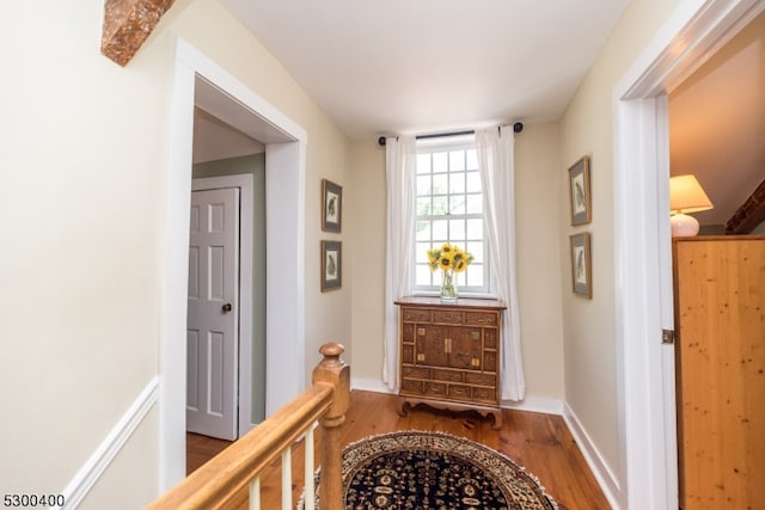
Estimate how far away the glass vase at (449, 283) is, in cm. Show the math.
Endpoints: (449, 270), (449, 301)
Actual size ~ 27.6 cm
Size in pixels = 301 - 270 = 31 px
Focal length ~ 310 px
Depth = focal length * actual size / size in pixels = 310 * 27.6 / 31 = 276.0 cm
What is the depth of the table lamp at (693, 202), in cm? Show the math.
Endpoints: (691, 174), (691, 236)
Actual size ~ 38.6 cm
Size in pixels = 236 - 174 = 62 px
Depth = focal length * actual size / size in pixels = 310 * 38.6 / 62 = 193.0 cm
